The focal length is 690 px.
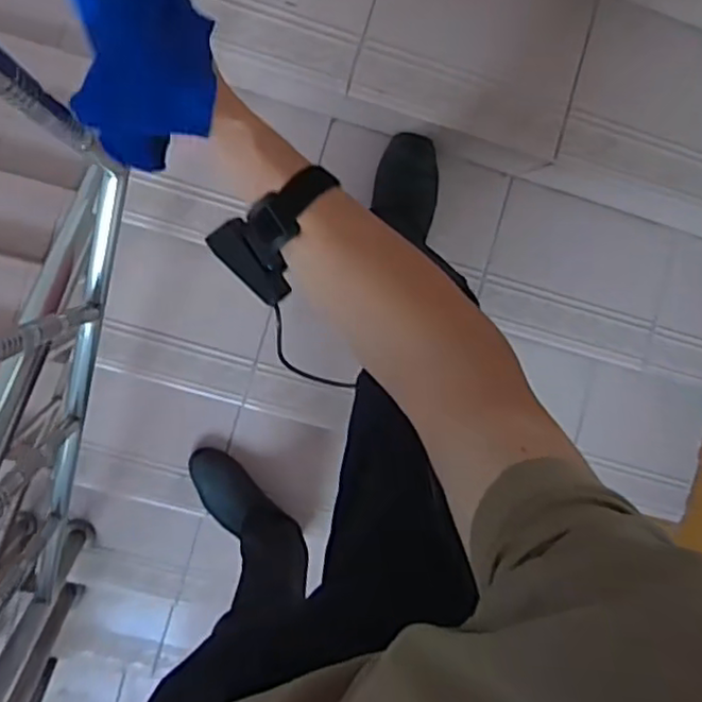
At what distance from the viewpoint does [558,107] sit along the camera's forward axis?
0.906 meters

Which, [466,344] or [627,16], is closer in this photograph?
[466,344]

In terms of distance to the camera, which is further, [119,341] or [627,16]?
[119,341]

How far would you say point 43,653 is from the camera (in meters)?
1.395

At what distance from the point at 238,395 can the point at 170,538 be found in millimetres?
456

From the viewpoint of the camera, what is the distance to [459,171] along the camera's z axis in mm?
1038

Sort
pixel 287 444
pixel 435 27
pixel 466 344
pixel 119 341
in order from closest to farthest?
pixel 466 344, pixel 435 27, pixel 119 341, pixel 287 444

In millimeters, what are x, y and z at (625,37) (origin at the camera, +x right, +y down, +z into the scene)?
(375, -433, 902)

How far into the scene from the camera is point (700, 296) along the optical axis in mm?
1118

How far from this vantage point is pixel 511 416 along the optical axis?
0.412 m

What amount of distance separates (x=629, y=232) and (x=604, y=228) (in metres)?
0.040

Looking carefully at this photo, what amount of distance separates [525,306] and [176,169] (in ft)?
1.859

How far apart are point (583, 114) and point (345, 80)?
33.1 centimetres

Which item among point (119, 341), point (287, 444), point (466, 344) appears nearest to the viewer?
point (466, 344)

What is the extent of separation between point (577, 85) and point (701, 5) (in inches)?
7.48

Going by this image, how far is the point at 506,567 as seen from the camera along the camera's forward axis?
312 mm

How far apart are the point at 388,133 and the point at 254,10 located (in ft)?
0.875

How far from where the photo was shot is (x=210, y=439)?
1.307 m

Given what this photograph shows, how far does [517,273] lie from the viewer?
106.8cm

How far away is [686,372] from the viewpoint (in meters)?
1.170

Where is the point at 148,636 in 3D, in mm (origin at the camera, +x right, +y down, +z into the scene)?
(-456, 617, 1645)

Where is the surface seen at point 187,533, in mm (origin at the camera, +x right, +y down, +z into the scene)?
(-336, 357, 1476)
